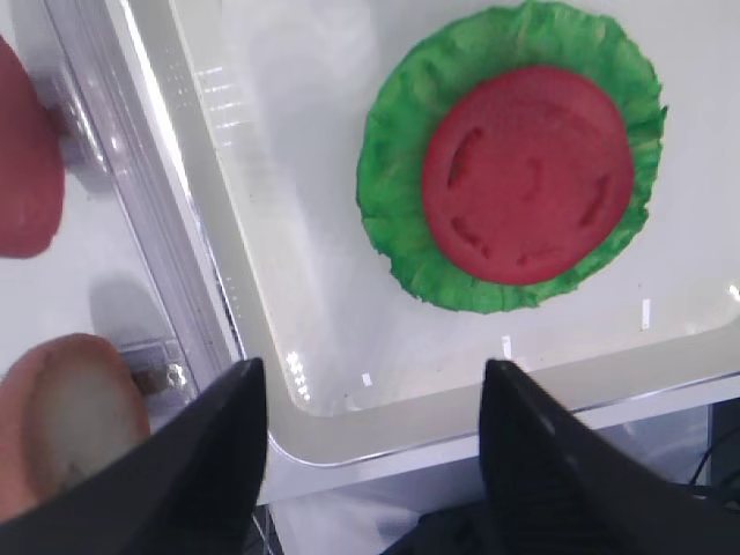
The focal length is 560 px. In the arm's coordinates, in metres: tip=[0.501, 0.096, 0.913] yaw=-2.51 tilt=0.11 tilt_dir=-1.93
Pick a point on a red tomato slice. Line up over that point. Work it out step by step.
Red tomato slice: at (31, 167)
Going straight down, the gripper lands at: (342, 224)
Error right in the image: about -0.107 m
Error up in the image: about 0.032 m
Image right, in the arm's axes = (cos(yaw), sin(yaw)) = (cos(-2.51), sin(-2.51)) = (-0.807, -0.590)
Image up, in the arm's axes = (-sin(yaw), cos(yaw)) = (0.590, -0.807)
Move = error right * image right + error up * image up = -0.107 * (-0.807, -0.590) + 0.032 * (0.590, -0.807) = (0.105, 0.037) m
Goal = tip + move = (0.501, 0.096) + (0.105, 0.037) = (0.606, 0.133) m
Length of the move = sqrt(0.105^2 + 0.037^2) = 0.111 m
Lined up to begin with (within 0.02 m)? 0.111 >= 0.02, so no
